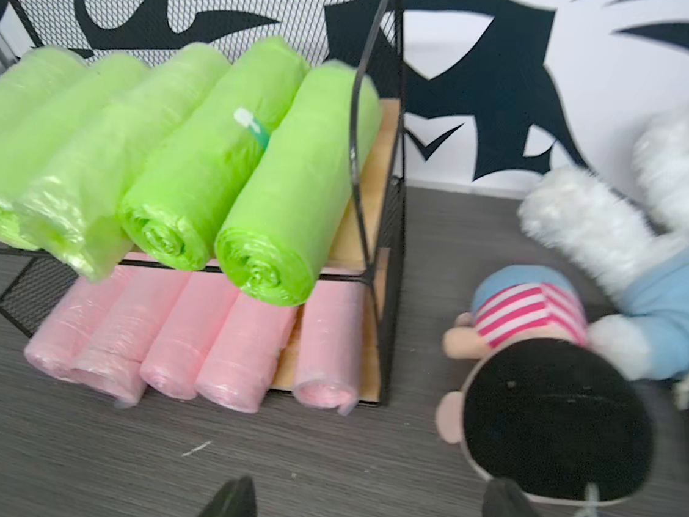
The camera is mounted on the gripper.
Prompt: What's the camera depth reading for the small doll at (x=554, y=421)?
(1) 41.8 cm
(2) 22.0 cm
Response: (2)

Prompt: When you look at this photo, can you tell me which of the two, the shelf at (x=218, y=0) or the spot at pixel (x=92, y=337), is positioned farther away from the camera that took it?
(1) the spot at pixel (x=92, y=337)
(2) the shelf at (x=218, y=0)
Response: (2)

Prompt: How far is the spot at pixel (x=187, y=71) to the small doll at (x=554, y=421)?
(1) 16.5 cm
(2) 29.2 cm
Response: (2)

Prompt: So which is further, the spot at pixel (x=325, y=403) or the spot at pixel (x=411, y=92)?
(1) the spot at pixel (x=411, y=92)
(2) the spot at pixel (x=325, y=403)
Response: (1)

Prompt: Going by depth from the camera, is the spot at pixel (x=116, y=456) the nearer one relative to the spot at pixel (x=187, y=71)?
(1) No
(2) Yes
Response: (1)

Prompt: What's the depth of the spot at pixel (x=317, y=371) in this frame?
(1) 14.7 cm
(2) 29.3 cm
Response: (2)

